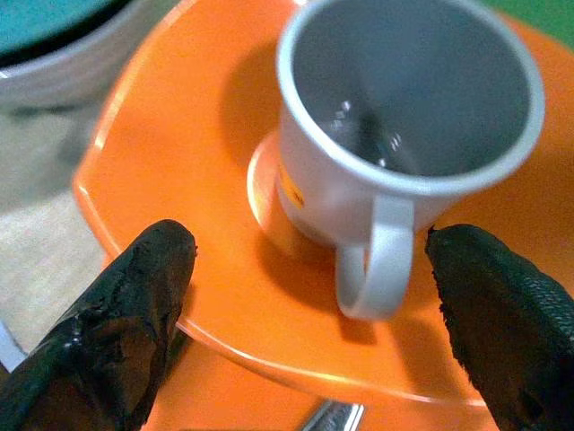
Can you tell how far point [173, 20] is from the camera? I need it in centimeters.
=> 14.7
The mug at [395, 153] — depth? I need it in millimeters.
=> 174
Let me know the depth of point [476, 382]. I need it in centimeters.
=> 8.1
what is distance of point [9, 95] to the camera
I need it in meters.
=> 0.171
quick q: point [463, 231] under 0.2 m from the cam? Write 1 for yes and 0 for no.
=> 1
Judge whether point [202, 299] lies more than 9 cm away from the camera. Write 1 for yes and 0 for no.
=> 1
